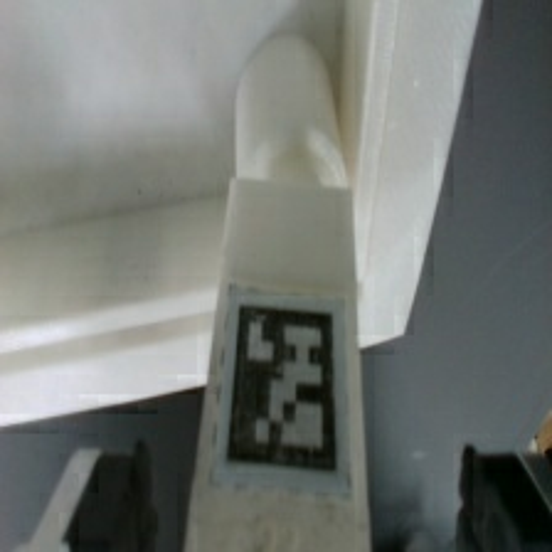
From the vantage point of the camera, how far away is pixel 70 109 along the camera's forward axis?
125 mm

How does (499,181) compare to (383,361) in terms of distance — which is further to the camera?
(383,361)

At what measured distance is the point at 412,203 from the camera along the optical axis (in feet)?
0.405

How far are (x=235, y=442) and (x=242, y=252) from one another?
1.05 inches

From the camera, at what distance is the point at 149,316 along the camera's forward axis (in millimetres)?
134

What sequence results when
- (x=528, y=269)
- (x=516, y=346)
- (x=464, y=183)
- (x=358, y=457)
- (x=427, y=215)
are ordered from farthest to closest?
(x=516, y=346) > (x=528, y=269) > (x=464, y=183) > (x=427, y=215) > (x=358, y=457)

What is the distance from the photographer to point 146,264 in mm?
138

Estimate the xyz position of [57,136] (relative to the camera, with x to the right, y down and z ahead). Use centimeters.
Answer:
(-7.3, -2.5, 12.8)

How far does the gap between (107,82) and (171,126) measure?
0.021 metres

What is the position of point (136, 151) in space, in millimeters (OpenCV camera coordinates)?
(-49, -23, 135)

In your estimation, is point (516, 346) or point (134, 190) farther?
point (516, 346)

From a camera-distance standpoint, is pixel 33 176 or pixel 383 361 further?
pixel 383 361

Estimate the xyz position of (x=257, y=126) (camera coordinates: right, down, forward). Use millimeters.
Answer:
(-6, -24, 112)

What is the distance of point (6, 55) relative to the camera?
0.114 m

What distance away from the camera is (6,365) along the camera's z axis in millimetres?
134

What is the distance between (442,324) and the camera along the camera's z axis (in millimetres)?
208

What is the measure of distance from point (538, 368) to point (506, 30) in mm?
164

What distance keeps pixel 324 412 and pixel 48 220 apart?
0.119 metres

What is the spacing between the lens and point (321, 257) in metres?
0.091

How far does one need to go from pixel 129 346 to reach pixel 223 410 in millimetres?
74

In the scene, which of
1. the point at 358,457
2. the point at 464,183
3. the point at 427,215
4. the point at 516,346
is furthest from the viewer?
the point at 516,346

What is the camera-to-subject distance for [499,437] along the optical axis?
0.942 feet

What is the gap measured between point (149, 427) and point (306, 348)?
0.555 feet
